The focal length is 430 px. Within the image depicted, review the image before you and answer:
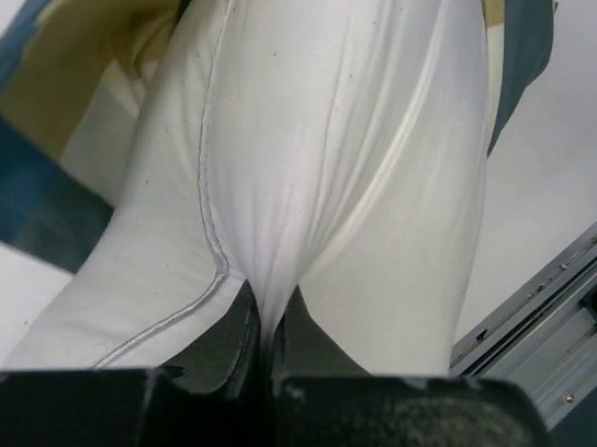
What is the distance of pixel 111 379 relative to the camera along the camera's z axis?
1.33 inches

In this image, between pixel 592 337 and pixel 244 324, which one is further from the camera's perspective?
pixel 592 337

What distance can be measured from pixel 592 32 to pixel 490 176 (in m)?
0.23

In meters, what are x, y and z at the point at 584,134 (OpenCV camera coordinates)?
(0.326, -0.102, 0.499)

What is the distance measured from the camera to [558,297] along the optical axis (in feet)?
1.53

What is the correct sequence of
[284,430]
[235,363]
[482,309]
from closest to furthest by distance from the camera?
[284,430] → [235,363] → [482,309]

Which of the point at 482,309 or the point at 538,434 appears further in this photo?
the point at 482,309

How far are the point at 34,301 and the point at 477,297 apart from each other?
428mm

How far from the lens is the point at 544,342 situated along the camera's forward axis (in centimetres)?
45.4

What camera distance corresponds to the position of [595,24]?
52.4 cm

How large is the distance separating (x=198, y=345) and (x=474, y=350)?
1.371ft

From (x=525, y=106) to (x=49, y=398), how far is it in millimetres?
552

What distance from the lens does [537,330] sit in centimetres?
45.5

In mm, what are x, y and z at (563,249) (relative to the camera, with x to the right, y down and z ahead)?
(289, 28, 474)

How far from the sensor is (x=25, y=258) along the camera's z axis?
1.267ft

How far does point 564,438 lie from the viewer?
0.44m

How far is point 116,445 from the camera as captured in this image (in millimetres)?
30

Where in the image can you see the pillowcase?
(20, 157)
